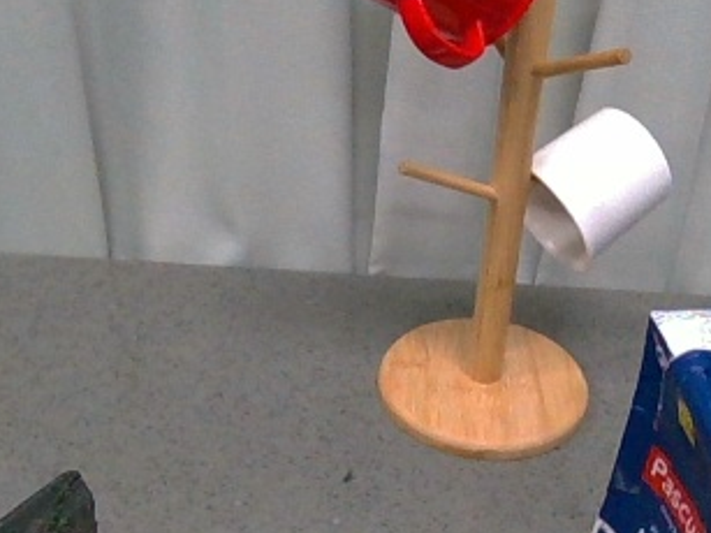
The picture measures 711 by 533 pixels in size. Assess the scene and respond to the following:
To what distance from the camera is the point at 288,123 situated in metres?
0.649

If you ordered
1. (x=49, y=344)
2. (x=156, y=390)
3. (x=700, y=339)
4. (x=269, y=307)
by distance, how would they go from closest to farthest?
(x=700, y=339) → (x=156, y=390) → (x=49, y=344) → (x=269, y=307)

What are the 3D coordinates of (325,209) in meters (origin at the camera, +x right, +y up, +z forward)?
(-0.021, 0.040, 0.679)

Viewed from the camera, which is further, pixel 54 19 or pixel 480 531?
pixel 54 19

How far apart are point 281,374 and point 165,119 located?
0.670ft

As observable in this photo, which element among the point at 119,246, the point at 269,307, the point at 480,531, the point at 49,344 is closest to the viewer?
the point at 480,531

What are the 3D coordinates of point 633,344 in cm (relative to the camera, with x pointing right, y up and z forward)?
(19.4, -5.4, 63.6)

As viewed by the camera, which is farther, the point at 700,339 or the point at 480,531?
the point at 480,531

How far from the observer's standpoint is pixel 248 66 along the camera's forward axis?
631 mm

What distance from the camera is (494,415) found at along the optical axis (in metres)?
0.542

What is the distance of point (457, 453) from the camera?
0.526 m

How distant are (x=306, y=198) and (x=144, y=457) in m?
0.238

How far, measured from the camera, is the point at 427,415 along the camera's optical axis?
54.1cm

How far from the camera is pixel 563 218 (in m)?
0.551

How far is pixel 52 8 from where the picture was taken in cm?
62.6

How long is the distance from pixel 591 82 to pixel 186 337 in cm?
31.6

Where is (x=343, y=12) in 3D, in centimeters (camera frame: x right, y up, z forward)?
(-0.7, 16.2, 60.9)

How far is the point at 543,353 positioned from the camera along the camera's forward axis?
1.967 ft

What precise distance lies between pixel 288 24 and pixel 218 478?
29.6 centimetres

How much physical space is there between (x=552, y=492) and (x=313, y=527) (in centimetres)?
13.4

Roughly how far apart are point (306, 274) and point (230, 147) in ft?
0.361

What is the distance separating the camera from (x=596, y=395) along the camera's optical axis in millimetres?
584
